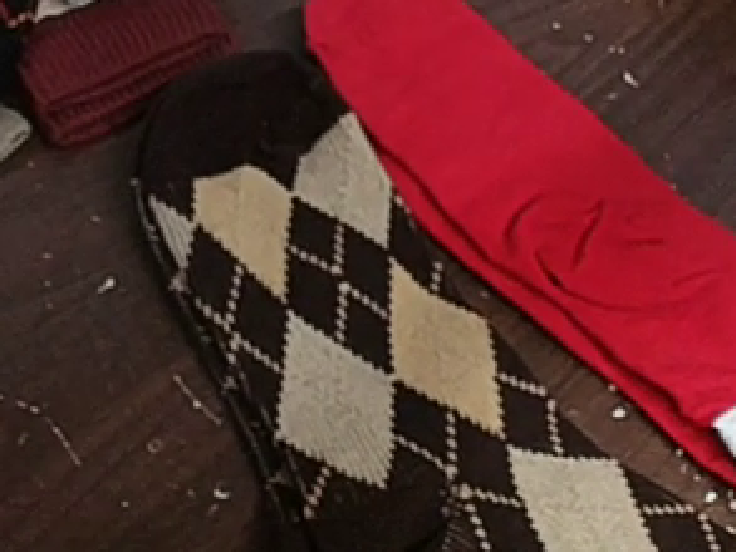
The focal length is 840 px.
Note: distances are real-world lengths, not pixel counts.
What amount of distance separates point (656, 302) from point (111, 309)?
0.557 ft

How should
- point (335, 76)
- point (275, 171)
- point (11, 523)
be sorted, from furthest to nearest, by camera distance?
point (335, 76)
point (275, 171)
point (11, 523)

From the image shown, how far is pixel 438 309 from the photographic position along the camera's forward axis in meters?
0.249

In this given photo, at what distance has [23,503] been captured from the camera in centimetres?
20.6

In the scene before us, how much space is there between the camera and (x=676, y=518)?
9.01 inches

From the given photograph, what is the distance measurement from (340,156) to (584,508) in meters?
0.129

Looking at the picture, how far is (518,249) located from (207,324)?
10.1 centimetres

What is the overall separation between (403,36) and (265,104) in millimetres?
68

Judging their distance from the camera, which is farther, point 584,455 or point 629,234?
point 629,234

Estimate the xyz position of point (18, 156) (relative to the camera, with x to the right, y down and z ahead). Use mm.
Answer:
(-113, -36, 256)

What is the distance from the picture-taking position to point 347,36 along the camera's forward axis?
29.3 centimetres

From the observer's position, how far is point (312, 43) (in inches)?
11.10

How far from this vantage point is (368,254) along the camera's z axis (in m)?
0.253

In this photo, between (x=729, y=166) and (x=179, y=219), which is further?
(x=729, y=166)

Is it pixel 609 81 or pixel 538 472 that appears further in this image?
pixel 609 81

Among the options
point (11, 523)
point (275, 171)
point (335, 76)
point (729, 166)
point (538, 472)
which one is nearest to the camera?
point (11, 523)

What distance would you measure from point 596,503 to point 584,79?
17.7 centimetres

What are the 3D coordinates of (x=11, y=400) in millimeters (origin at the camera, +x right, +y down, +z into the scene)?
(-98, 36, 219)

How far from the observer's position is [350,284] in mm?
246

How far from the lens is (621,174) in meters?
0.295

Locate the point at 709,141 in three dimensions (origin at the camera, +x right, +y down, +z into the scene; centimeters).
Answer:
(14.0, -5.4, 32.5)

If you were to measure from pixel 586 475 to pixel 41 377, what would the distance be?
0.509ft

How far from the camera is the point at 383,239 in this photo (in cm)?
25.6
